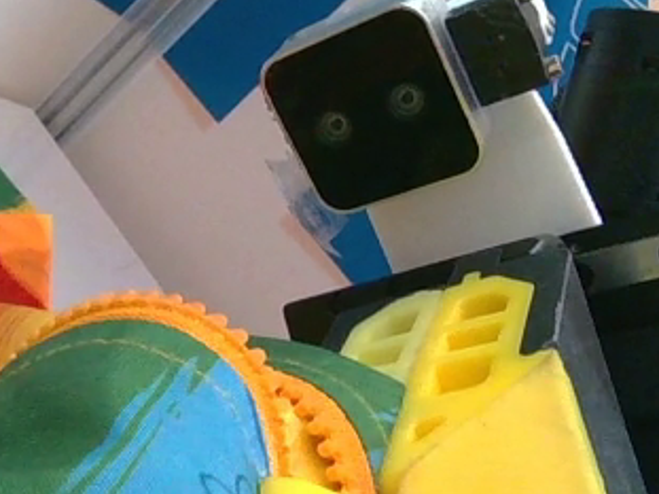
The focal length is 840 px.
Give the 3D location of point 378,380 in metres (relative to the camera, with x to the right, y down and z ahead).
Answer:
(0.008, 0.022, 0.139)

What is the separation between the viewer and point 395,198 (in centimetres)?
19.9

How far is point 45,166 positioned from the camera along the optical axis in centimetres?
71.6

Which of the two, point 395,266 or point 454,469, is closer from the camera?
point 454,469

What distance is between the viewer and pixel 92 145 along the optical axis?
835 mm

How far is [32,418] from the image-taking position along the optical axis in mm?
80

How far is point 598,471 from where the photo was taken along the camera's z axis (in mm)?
134

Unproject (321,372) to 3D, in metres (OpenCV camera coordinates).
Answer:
(-0.002, 0.020, 0.134)

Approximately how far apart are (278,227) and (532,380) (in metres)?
0.649

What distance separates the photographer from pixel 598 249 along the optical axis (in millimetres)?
191

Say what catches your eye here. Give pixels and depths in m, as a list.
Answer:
- orange zipper (308, 416): 0.118 m

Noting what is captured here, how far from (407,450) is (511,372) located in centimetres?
2.2

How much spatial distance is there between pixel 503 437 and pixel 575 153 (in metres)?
0.147

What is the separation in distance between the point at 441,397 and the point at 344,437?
0.022m

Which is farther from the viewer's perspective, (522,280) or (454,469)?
(522,280)

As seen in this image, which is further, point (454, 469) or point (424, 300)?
point (424, 300)

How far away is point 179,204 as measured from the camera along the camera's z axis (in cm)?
80.2

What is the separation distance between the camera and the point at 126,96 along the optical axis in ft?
2.724
